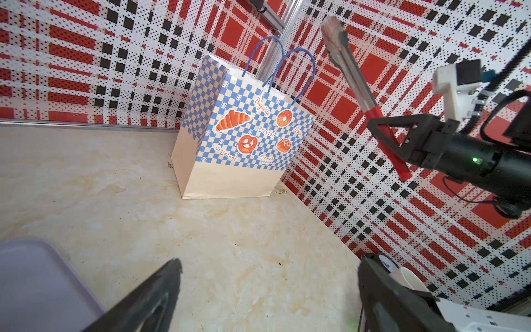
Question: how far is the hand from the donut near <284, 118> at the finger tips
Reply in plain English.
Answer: The gap is 38.9 cm.

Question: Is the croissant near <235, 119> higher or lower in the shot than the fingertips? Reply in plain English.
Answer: The croissant near <235, 119> is higher in the shot.

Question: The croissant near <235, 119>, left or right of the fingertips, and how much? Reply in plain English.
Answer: About 6.4 cm to the left, I think.

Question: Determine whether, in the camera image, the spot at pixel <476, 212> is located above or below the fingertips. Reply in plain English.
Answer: In the camera image, the spot at pixel <476, 212> is above the fingertips.

